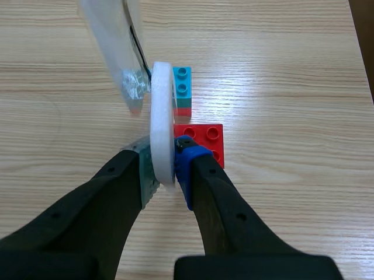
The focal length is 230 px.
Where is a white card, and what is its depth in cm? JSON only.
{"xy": [162, 110], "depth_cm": 9.5}
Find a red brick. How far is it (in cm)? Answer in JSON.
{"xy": [201, 135], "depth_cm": 16.2}
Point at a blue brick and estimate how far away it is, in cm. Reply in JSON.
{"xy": [182, 85], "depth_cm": 20.3}
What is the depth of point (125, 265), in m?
0.197
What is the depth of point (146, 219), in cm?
20.9
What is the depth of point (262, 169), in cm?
22.5
